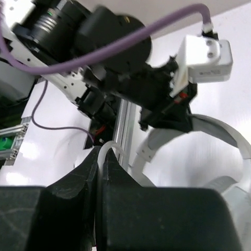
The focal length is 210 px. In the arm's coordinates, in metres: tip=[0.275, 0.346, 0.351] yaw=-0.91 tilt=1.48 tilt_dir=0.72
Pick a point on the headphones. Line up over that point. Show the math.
Headphones: pixel (232, 143)
Going straight down, the gripper lands at: (201, 219)
Gap right in the picture ≈ 0.086 m
Gap up in the picture ≈ 0.064 m
Picture right, in the arm's axes = (cos(yaw), sin(yaw)) = (cos(-0.91), sin(-0.91)) = (0.614, -0.790)
Picture up, in the arm's axes = (-sin(yaw), cos(yaw)) = (0.790, 0.614)
Move = gap right · picture right + gap up · picture up = 0.086 · (0.614, -0.790) + 0.064 · (0.790, 0.614) = (0.103, -0.029) m
New position = tip + move = (0.275, 0.346) + (0.103, -0.029) = (0.378, 0.317) m
Distance to move = √(0.103² + (-0.029)²) = 0.107 m
Lined up before the move (within 0.02 m)? 0.107 ≥ 0.02, so no
